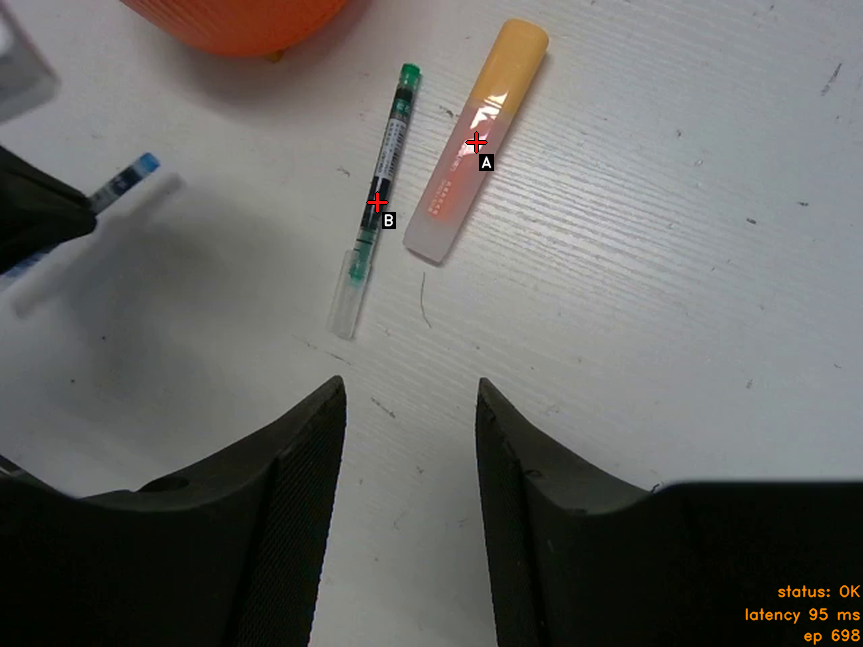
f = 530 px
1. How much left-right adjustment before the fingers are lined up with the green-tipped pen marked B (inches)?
left by 0.9
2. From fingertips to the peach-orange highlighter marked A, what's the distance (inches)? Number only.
5.9
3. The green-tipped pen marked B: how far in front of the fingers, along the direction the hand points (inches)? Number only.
5.4
